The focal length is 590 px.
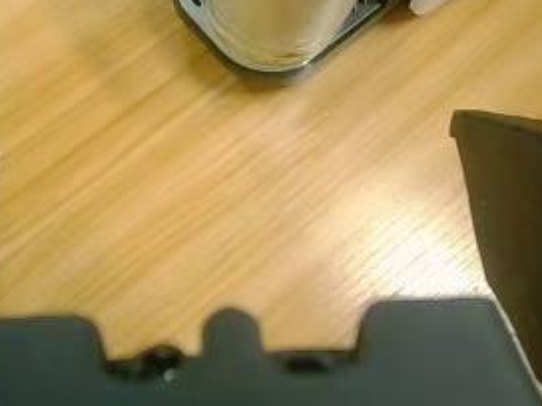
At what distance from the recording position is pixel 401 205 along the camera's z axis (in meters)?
0.281

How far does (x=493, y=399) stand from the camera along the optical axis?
51mm

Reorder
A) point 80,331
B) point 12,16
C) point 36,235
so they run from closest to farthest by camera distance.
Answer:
point 80,331, point 36,235, point 12,16

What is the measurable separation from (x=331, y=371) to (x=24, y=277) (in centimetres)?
22.5

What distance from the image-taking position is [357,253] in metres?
0.273

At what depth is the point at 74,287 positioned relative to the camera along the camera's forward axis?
0.819ft

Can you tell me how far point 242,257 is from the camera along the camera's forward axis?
0.866 ft

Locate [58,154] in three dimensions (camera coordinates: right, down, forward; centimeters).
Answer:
(-9.7, -2.2, 26.2)

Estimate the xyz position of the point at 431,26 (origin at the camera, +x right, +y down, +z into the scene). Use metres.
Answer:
(0.081, -0.089, 0.307)

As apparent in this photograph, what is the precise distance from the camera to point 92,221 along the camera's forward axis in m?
0.258

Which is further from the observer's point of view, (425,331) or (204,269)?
(204,269)

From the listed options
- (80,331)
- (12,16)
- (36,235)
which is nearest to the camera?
(80,331)

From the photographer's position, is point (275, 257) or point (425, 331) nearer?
point (425, 331)

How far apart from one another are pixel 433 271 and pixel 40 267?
0.573ft

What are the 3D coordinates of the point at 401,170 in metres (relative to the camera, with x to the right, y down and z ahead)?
(0.061, -0.016, 0.286)

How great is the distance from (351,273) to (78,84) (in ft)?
0.505

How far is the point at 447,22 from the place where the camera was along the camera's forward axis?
309 millimetres

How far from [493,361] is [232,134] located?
231mm

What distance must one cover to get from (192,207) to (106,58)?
0.084 meters

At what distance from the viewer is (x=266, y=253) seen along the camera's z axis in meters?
0.266

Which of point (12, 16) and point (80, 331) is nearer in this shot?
point (80, 331)

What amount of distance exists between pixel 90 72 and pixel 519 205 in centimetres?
22.3

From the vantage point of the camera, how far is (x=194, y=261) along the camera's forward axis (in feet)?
0.855
